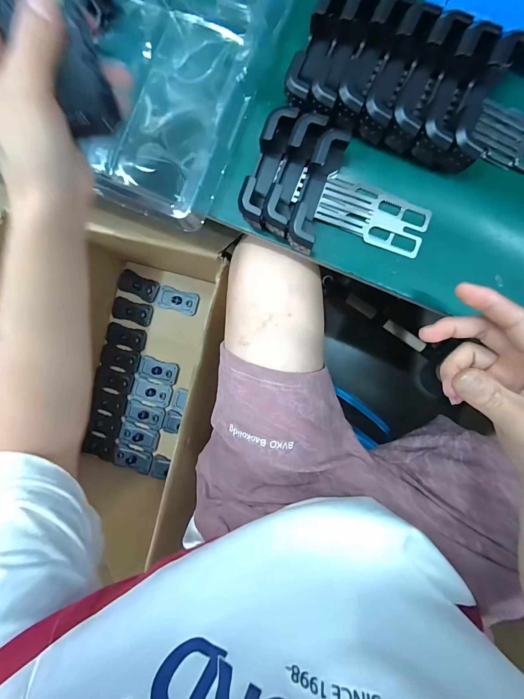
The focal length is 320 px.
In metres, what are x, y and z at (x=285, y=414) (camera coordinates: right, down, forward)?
(0.028, 0.073, 0.370)

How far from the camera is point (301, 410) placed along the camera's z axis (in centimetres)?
37.7

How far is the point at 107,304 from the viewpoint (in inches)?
35.11

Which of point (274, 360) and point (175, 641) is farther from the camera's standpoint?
point (274, 360)

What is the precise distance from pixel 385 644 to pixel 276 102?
1.572 ft

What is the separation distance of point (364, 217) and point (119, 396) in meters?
0.82

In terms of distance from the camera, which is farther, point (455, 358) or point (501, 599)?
point (501, 599)

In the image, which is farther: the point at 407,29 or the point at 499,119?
the point at 499,119

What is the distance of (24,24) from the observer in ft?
0.57

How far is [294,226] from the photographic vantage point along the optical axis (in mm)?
251

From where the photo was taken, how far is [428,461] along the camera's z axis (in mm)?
458

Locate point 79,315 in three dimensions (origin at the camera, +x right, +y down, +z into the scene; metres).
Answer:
(-0.157, -0.031, 0.276)

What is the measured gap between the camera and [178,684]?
19.6cm

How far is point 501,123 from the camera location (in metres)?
0.25

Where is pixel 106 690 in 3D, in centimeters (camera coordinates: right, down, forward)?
(-8.1, 17.8, 17.8)

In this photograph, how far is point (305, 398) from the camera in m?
0.37

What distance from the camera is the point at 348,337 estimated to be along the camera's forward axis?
98.9 centimetres

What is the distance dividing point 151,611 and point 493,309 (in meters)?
0.30

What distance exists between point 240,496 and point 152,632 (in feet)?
0.70

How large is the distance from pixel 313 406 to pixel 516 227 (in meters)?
0.27

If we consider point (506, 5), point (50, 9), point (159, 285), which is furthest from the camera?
point (159, 285)

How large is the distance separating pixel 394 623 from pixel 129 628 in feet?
0.72

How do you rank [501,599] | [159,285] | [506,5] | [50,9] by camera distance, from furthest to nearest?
[159,285], [501,599], [506,5], [50,9]
